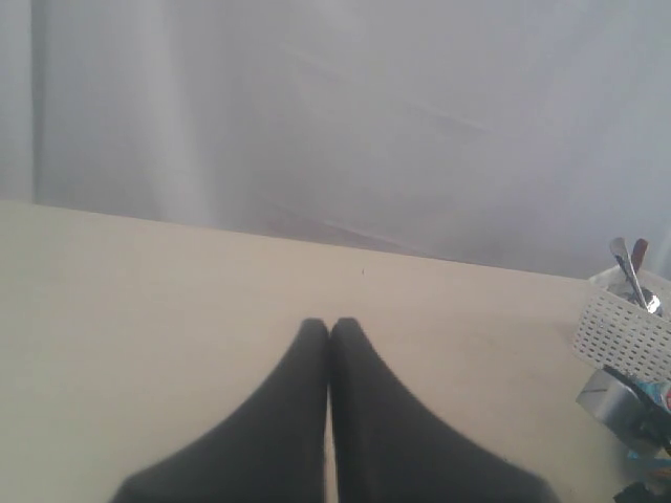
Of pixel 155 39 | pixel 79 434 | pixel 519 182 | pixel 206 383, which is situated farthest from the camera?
pixel 519 182

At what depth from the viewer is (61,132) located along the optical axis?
754 millimetres

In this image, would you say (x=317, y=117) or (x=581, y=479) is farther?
(x=317, y=117)

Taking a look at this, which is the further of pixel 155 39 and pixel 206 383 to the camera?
pixel 155 39

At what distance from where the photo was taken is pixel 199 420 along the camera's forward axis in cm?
39.5

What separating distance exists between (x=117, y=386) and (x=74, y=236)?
10.83 inches

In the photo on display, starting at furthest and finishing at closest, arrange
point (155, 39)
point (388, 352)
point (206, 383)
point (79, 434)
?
point (155, 39), point (388, 352), point (206, 383), point (79, 434)

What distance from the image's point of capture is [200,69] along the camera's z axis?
2.516ft

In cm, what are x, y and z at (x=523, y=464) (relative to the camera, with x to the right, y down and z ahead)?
(15.7, 19.6, 43.2)

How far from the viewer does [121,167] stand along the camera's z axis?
799mm

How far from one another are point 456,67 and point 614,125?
33.2 centimetres

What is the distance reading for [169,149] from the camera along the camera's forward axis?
0.80 metres

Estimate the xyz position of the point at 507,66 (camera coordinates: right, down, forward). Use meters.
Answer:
(0.289, -0.269, 0.863)

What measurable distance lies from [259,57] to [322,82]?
0.10 meters

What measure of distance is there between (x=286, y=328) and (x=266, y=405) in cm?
47.2

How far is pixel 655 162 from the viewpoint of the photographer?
998 millimetres

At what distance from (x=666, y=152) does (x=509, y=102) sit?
13.91 inches

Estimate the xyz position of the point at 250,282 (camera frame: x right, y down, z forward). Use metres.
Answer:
(-0.100, 0.064, 0.613)

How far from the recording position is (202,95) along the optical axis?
783 millimetres

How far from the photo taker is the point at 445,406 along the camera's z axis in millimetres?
480

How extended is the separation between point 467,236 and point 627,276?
1.265 ft

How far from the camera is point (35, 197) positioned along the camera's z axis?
2.608 feet

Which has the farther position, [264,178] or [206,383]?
[264,178]
